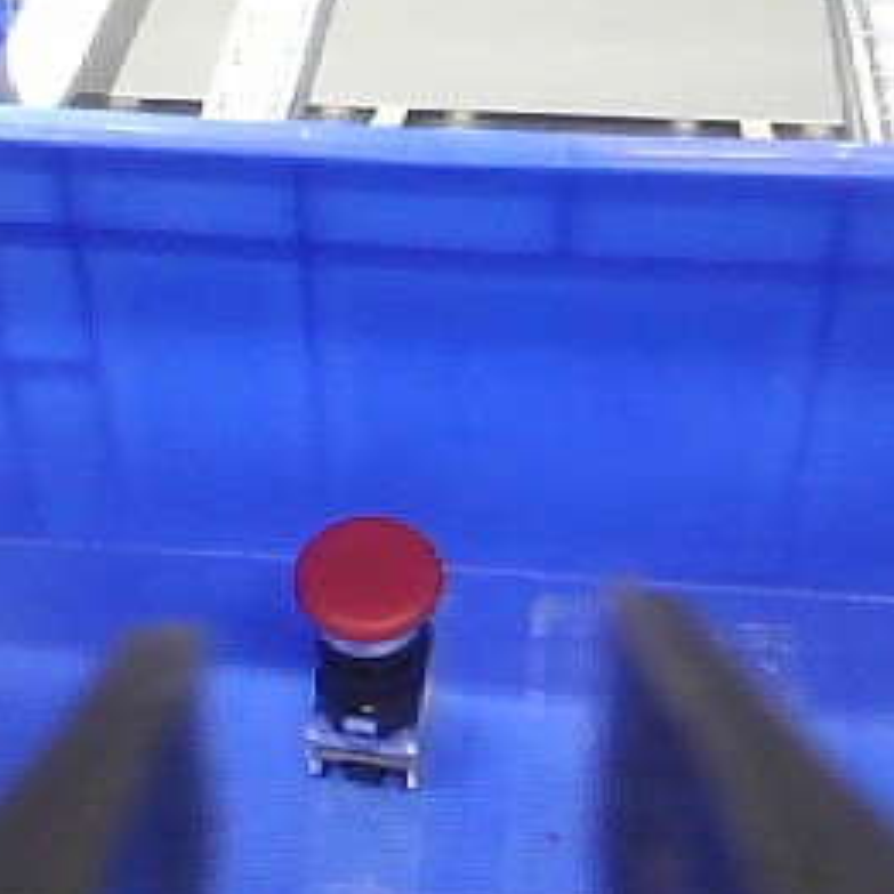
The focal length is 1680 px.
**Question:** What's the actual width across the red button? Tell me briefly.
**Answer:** Probably around 4 cm.

